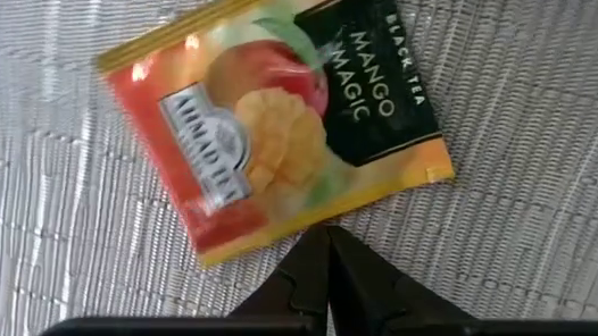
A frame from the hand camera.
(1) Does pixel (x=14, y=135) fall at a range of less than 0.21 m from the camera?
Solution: Yes.
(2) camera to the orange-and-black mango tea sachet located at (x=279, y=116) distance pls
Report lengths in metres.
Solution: 0.099 m.
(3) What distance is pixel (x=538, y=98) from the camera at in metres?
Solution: 0.096 m.
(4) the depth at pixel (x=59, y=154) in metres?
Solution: 0.112 m.
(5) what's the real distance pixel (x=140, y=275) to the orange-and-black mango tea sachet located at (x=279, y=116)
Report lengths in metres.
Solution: 0.067 m.
